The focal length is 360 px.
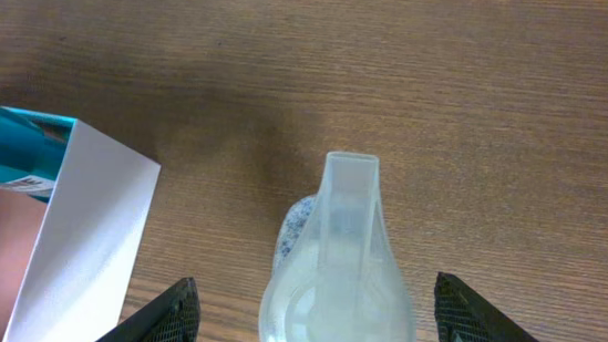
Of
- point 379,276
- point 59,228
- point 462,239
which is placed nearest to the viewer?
point 379,276

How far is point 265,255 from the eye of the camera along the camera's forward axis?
246mm

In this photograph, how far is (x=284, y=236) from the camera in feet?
0.497

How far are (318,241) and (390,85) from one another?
0.212 m

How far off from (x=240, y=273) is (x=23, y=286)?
118 mm

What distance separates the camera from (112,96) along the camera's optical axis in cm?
28.0

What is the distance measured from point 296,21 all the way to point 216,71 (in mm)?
75

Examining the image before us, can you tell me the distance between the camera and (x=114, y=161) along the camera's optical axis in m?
0.215

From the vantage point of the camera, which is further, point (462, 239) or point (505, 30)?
point (505, 30)

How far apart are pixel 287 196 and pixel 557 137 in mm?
198

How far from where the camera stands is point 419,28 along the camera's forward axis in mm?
279

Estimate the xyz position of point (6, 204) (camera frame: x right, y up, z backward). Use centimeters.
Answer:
(-21.9, -2.4, -26.4)

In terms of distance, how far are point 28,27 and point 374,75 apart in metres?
0.292

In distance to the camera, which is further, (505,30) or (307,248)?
(505,30)

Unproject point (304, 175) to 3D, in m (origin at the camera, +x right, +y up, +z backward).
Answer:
(0.000, -0.003, -0.257)

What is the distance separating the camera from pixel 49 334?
18.3cm

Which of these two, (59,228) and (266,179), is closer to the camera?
(59,228)

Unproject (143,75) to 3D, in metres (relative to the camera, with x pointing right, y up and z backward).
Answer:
(-0.127, 0.075, -0.283)

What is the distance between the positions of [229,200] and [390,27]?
183mm

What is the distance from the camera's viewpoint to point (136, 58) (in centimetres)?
28.7

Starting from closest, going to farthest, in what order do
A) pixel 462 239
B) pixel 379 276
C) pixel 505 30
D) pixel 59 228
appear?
pixel 379 276 < pixel 59 228 < pixel 462 239 < pixel 505 30

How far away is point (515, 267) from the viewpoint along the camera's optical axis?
0.235 meters

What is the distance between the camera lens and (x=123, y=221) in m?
0.232
